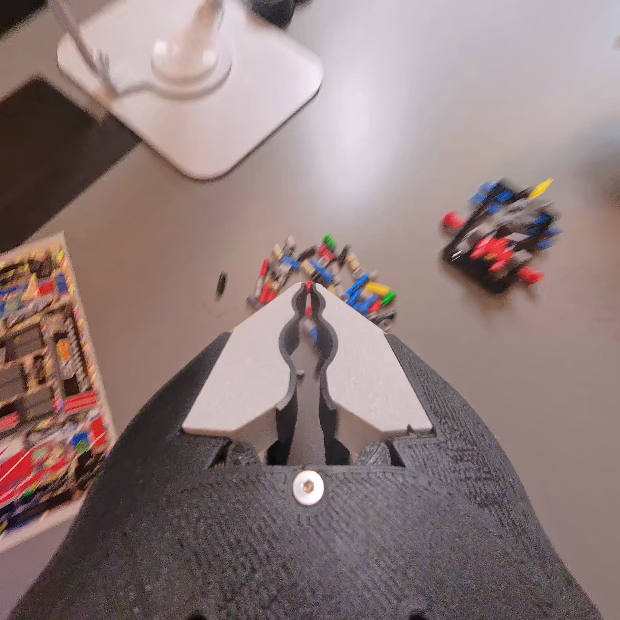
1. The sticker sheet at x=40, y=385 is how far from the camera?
18.8 cm
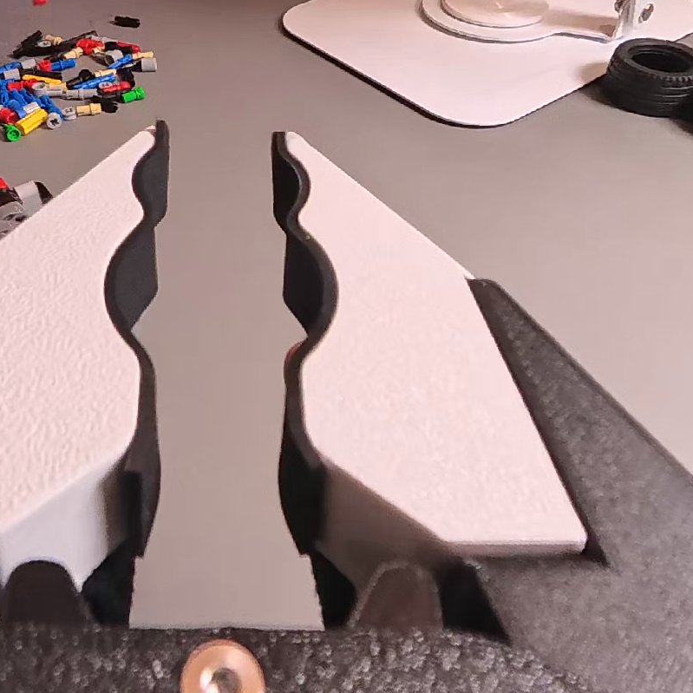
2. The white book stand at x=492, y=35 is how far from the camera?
39.2 cm
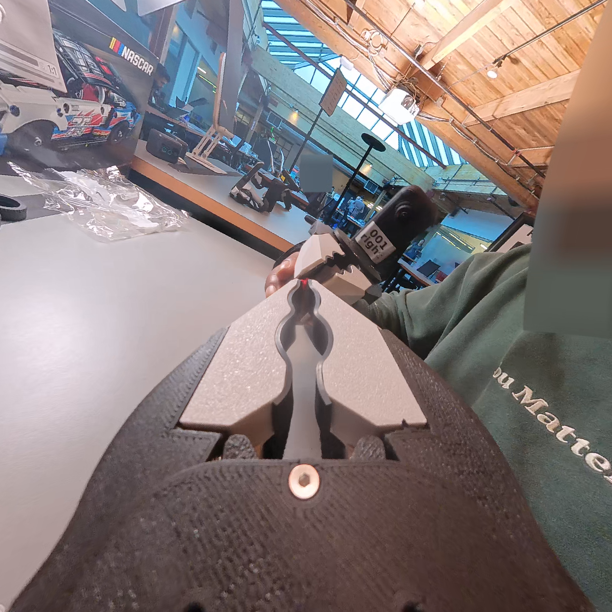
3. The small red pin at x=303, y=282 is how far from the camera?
13.1 cm
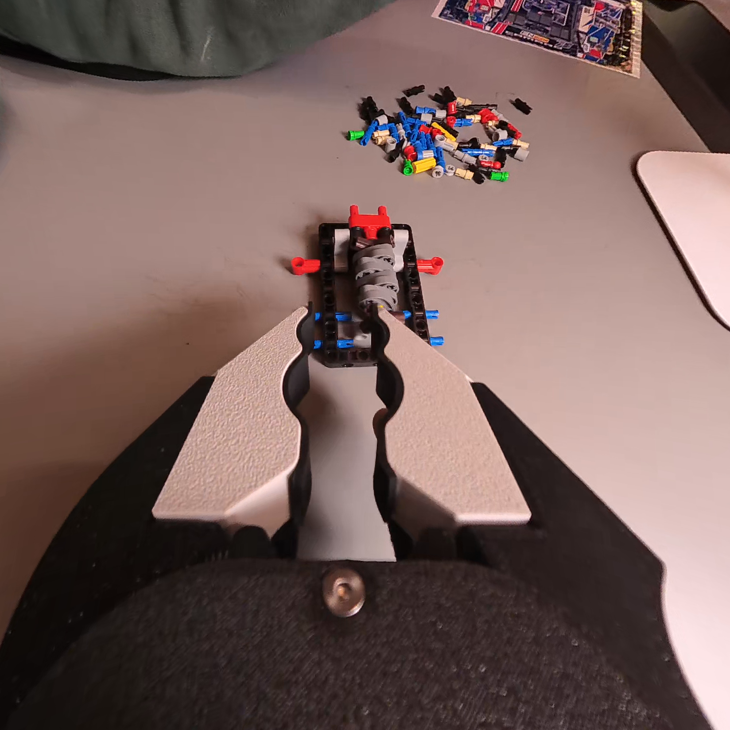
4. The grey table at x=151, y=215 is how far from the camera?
20.4 cm
